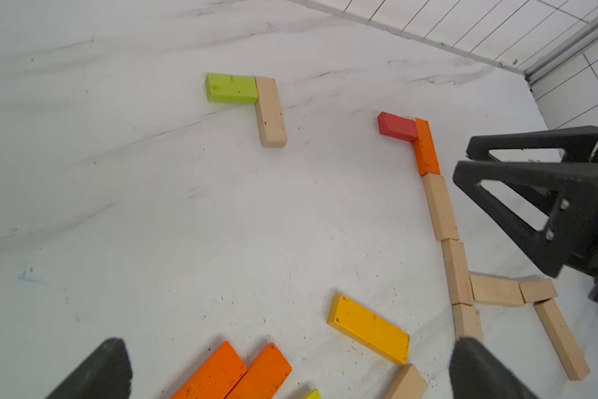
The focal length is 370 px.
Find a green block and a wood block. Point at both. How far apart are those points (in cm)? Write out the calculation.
Green block: at (233, 89), depth: about 44.3 cm
Wood block: at (353, 320), depth: about 37.8 cm
Offset in the image plane: about 26.4 cm
Depth offset = 44.3 - 37.8 = 6.5 cm
Distance = sqrt(offset in the image plane^2 + depth offset^2) = sqrt(26.4^2 + 6.5^2) = 27.2 cm
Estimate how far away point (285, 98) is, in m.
0.492
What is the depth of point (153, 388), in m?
0.296
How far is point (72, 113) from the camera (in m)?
0.364
